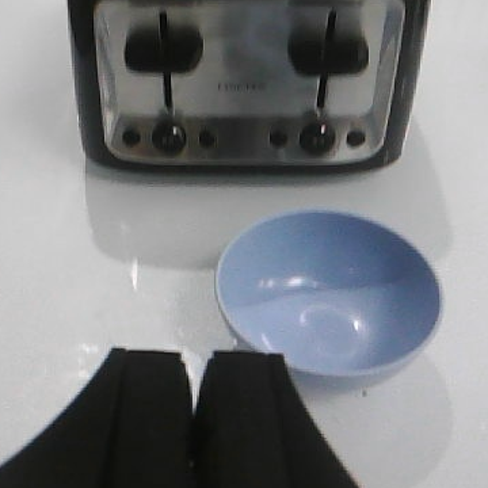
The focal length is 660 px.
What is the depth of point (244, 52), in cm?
47.2
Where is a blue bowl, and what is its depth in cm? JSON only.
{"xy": [321, 288], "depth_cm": 45.9}
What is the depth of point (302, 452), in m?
0.09
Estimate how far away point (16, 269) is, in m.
0.49
